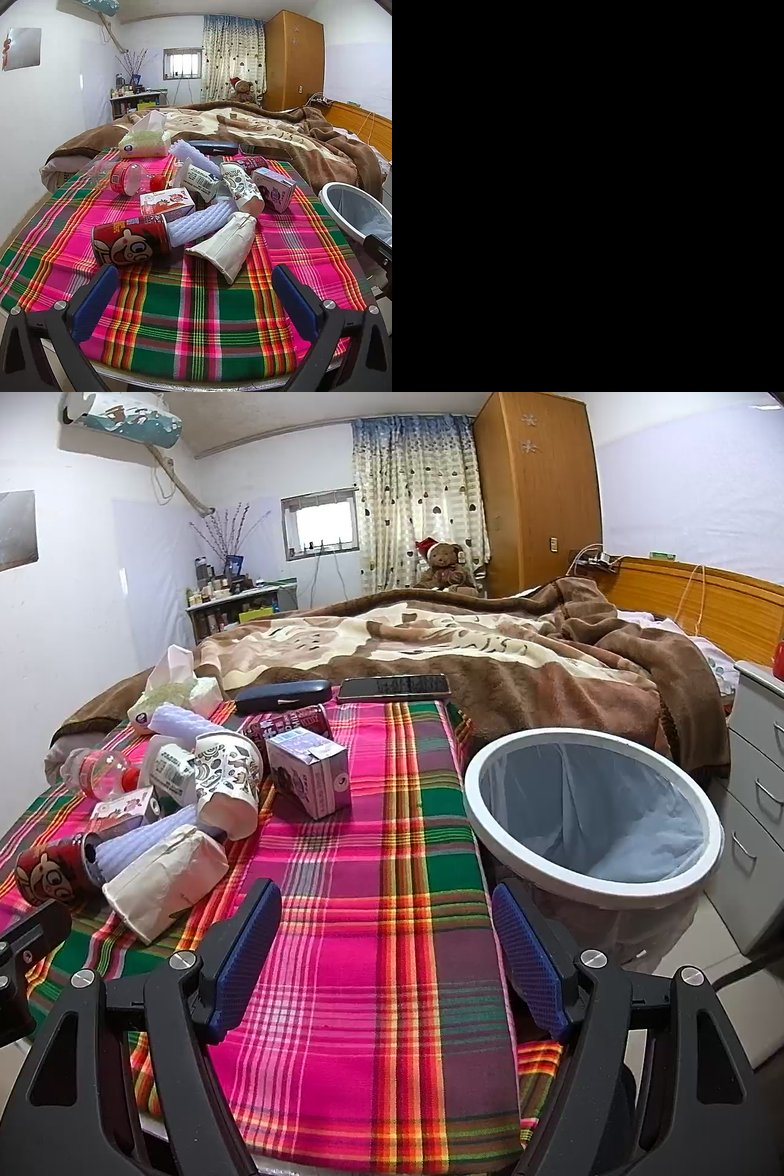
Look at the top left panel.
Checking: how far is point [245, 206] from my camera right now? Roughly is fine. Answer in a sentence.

The camera is 0.24 meters from point [245, 206].

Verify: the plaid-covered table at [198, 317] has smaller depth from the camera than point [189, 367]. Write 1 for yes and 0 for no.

0

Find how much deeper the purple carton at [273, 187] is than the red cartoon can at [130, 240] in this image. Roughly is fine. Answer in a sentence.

The purple carton at [273, 187] is farther by 0.10 meters.

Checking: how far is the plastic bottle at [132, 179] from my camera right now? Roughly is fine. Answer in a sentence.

The depth is 0.31 meters.

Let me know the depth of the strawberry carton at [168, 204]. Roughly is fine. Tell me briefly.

0.25 meters.

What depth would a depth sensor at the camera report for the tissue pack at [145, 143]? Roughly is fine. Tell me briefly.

0.47 meters or so.

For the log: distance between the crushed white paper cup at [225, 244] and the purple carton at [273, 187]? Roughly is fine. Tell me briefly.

Close to 0.15 meters.

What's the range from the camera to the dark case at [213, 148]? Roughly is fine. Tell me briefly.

0.49 meters from the camera.

